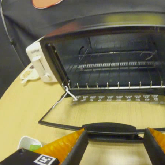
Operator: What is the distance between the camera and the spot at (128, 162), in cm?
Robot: 14.3 cm, roughly.
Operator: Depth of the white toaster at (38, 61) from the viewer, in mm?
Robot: Looks like 346 mm.
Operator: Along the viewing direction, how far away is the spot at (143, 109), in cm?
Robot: Looks like 22.5 cm.
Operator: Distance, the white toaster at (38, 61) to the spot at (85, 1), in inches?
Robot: Estimated: 18.3 in.
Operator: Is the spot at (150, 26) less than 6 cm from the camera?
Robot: No.
